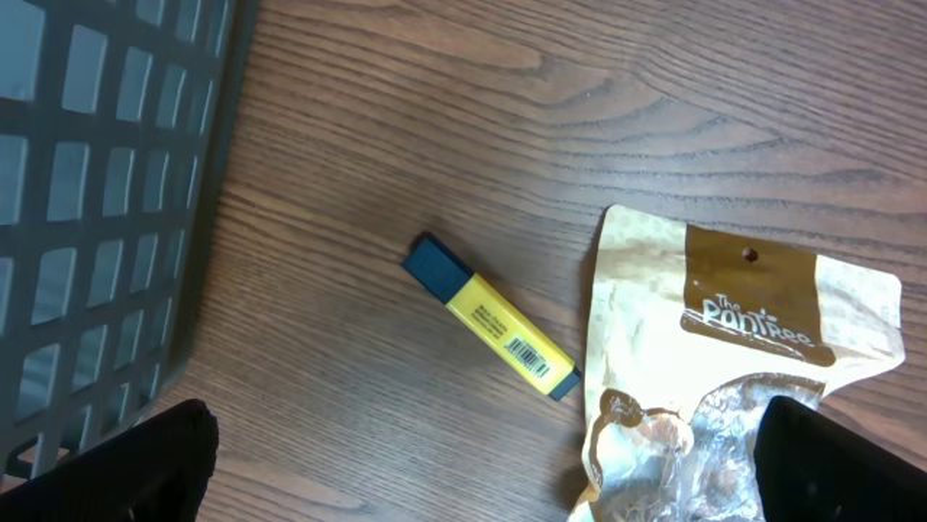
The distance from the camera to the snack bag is 8.9 inches.
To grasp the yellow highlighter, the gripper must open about 1.0 inches.
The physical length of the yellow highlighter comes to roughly 4.6 inches.
